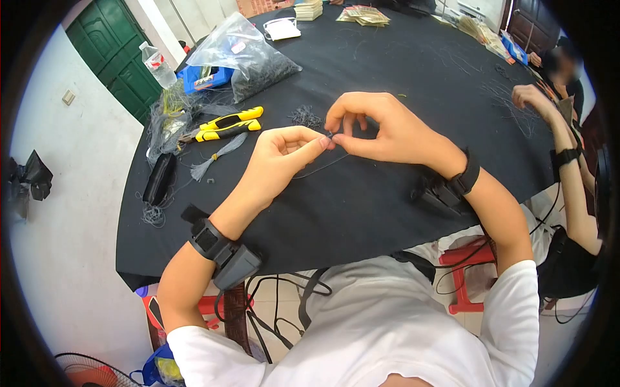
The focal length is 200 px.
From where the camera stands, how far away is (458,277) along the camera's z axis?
66.8 centimetres

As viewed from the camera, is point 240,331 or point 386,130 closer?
point 386,130

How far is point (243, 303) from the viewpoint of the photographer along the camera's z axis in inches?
11.68

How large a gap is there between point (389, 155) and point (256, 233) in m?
0.189

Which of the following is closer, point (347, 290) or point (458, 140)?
point (458, 140)

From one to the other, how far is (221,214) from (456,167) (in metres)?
0.259

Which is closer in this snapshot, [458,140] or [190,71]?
[458,140]

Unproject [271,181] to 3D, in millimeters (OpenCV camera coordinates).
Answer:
(-38, -13, 196)

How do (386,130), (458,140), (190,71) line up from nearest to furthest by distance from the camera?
(386,130) < (458,140) < (190,71)

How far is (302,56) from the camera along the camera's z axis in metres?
0.397

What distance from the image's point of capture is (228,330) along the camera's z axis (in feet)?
0.848

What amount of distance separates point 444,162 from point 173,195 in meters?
0.413

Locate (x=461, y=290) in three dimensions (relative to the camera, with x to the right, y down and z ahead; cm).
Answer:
(71.4, 45.1, 63.5)

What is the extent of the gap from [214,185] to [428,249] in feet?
1.601

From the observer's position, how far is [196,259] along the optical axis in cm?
19.9

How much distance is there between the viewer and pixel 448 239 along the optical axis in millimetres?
709

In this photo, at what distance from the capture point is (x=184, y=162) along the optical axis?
32.3 centimetres

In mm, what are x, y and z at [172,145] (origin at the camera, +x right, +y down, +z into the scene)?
(-296, -106, 342)

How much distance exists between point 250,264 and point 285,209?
0.086 metres

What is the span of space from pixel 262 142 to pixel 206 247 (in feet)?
0.431

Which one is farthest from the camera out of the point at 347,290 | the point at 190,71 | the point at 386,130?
the point at 190,71

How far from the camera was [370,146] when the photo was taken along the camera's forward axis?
18.4cm

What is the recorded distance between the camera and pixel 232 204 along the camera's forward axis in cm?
20.0
